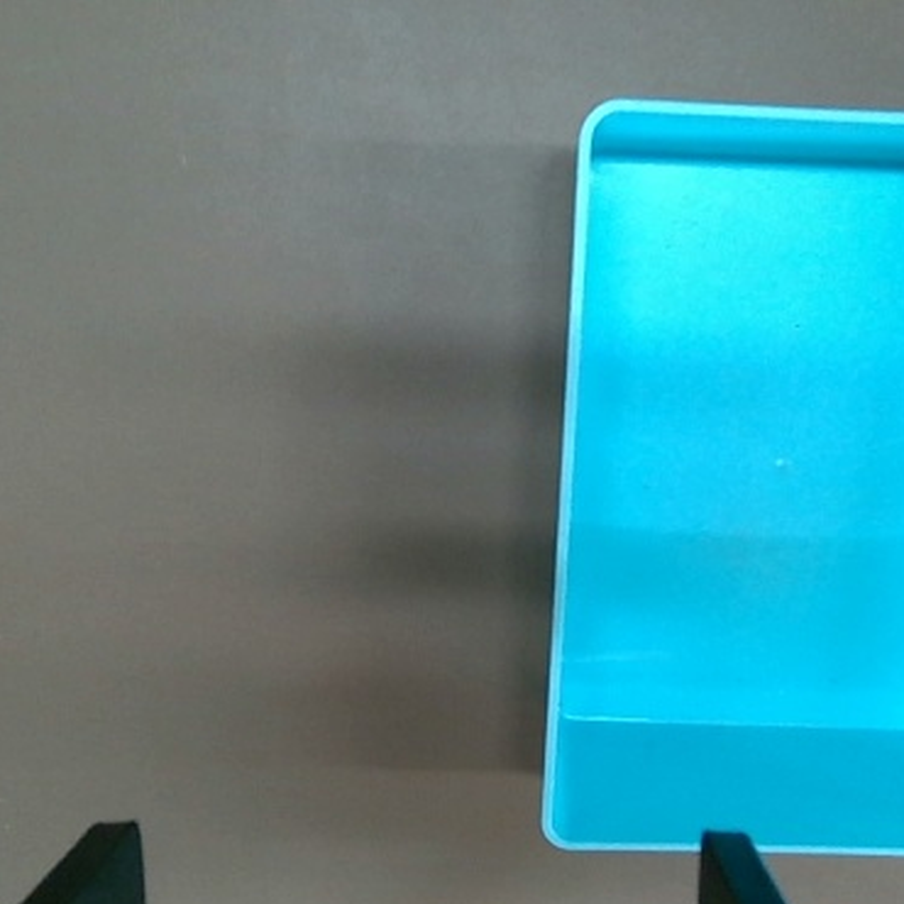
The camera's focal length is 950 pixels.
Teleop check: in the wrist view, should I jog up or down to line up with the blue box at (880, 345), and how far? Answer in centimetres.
10.5 cm up
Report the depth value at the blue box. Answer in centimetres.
46.8 cm
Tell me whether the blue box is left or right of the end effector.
Right
